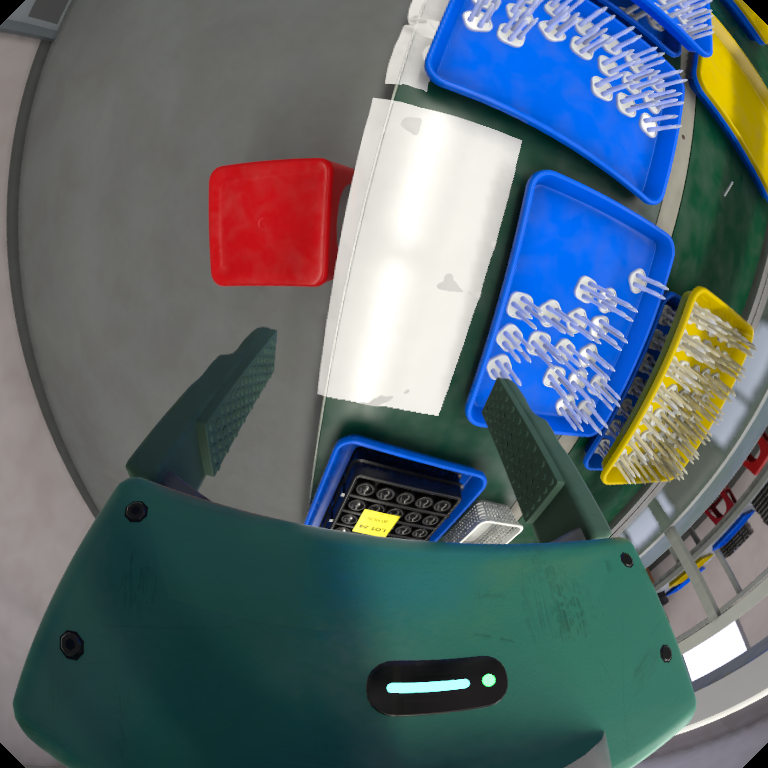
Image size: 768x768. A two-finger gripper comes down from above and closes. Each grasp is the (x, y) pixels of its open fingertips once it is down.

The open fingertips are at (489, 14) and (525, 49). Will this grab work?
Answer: No

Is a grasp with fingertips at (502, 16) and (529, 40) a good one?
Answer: Yes

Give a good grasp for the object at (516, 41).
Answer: [[498, 11], [534, 45]]

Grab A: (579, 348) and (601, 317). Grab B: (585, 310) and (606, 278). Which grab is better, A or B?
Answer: B

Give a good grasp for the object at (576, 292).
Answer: [[590, 310], [603, 279]]

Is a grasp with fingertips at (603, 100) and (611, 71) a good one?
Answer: Yes

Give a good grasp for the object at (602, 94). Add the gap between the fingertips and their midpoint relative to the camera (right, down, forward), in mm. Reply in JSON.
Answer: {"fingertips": [[590, 70], [626, 94]], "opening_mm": 57, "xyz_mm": [269, -360, 181]}

